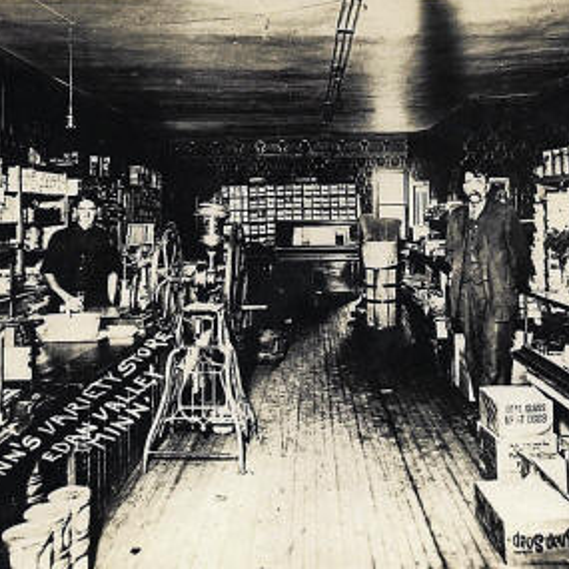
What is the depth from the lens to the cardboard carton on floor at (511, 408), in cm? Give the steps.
Edge pixels: (478, 409), (553, 409)
True size across the view ≈ 39.2 cm
Size in pixels = 553 - 478 = 75 px
Focal length ≈ 700 px
Depth = focal length × true size / size in pixels = 700 × 39.2 / 75 = 365.9 cm
